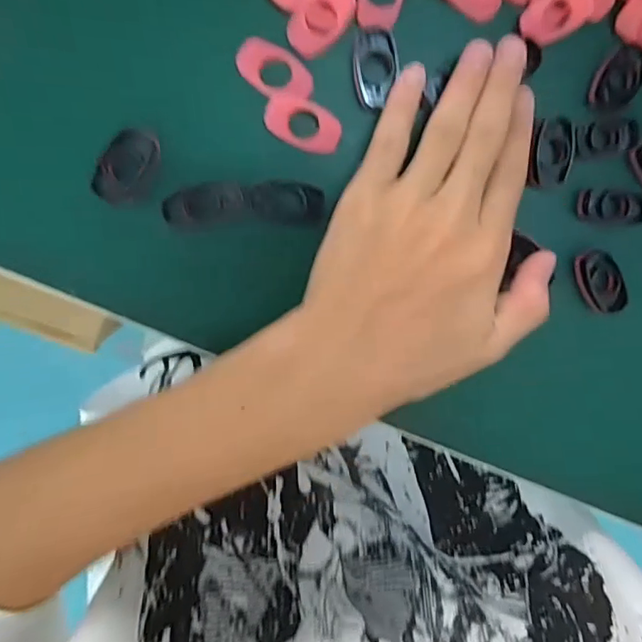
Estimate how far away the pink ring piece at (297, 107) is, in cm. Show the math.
Edges: (265, 107), (340, 142)
Real size ≈ 3.5 cm
Size in pixels = √((340 − 265)² + (142 − 107)²) = 83 px
Focal length ≈ 520 px
Distance = focal length × real size ÷ size in pixels = 520 × 3.5 ÷ 83 = 21.9 cm
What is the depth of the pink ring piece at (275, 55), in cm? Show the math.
Edges: (242, 43), (309, 98)
Real size ≈ 3.6 cm
Size in pixels = √((309 − 242)² + (98 − 43)²) = 87 px
Distance = focal length × real size ÷ size in pixels = 520 × 3.6 ÷ 87 = 21.5 cm
